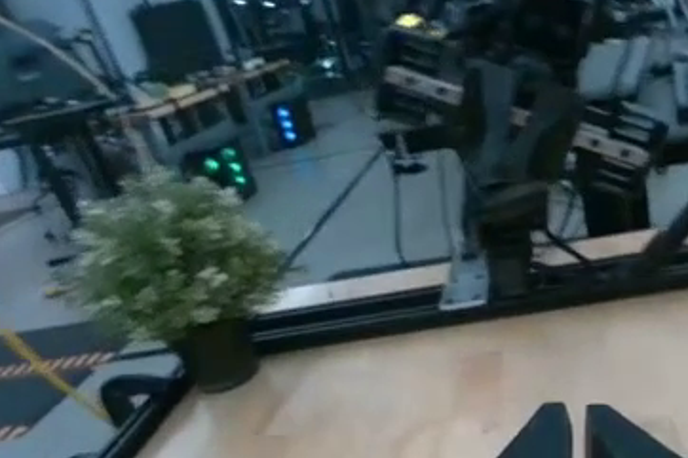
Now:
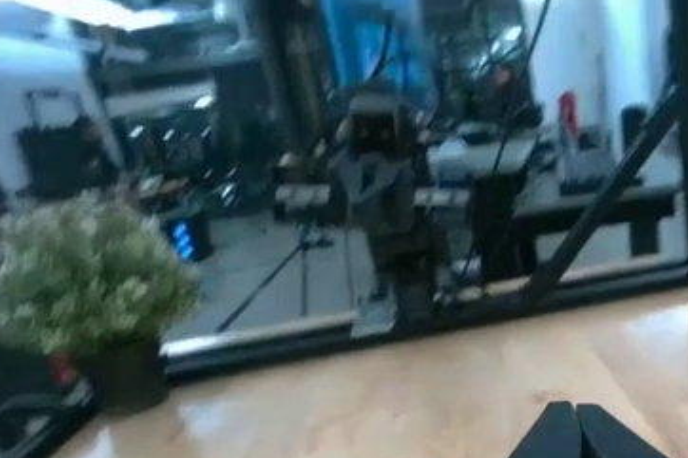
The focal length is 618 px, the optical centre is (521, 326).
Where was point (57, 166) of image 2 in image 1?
[168, 48]
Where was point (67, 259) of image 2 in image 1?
[146, 246]
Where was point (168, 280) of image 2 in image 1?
[248, 261]
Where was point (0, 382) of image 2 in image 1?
hidden
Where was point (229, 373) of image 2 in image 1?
[318, 341]
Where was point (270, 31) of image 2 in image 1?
out of view
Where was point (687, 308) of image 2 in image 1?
out of view
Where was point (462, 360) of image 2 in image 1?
[559, 353]
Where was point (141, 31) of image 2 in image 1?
out of view
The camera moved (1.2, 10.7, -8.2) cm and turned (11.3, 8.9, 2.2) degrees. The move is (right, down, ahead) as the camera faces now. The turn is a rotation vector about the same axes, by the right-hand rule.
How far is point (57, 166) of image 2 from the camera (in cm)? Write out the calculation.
In image 1: (168, 48)
Lens distortion: small
Corrected for the turn = (168, 48) rotated by (-11.3, -8.9, -2.2) degrees = (49, 179)
Shift in y = 179 - 166 = 13 px
Pixels from centre = 179 - 326 = -147 px
Depth = (focal length * move down - pixels from centre * move ahead) / shift = (618 * 10.7 - (-147) * (-8.2)) / 13 = (6612.6 - 1205.4) / 13 = 5407.2 / 13 = 415.9 cm
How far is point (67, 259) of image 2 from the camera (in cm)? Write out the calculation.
In image 1: (146, 246)
Lens distortion: small
Corrected for the turn = (146, 246) rotated by (-11.3, -8.9, -2.2) degrees = (1, 385)
Shift in y = 385 - 259 = 126 px
Pixels from centre = 385 - 326 = 59 px
Depth = (focal length * move down - pixels from centre * move ahead) / shift = (618 * 10.7 - 59 * (-8.2)) / 126 = (6612.6 - (-483.8)) / 126 = 7096.4 / 126 = 56.3 cm
